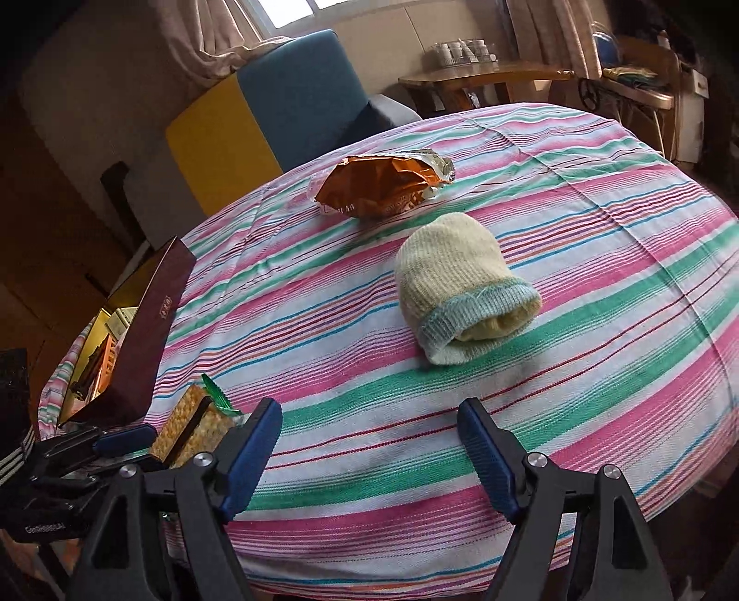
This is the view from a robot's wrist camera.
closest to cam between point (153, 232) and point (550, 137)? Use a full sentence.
In this photo, of point (153, 232) and point (550, 137), the one closer to the camera is point (550, 137).
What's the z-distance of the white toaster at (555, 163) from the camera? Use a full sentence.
I'd need a view that shows the white toaster, and this one doesn't.
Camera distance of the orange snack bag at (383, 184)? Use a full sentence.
Relative to the camera, the orange snack bag at (383, 184) sits at a depth of 19.9 cm.
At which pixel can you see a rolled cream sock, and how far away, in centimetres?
(458, 281), 12.1 cm
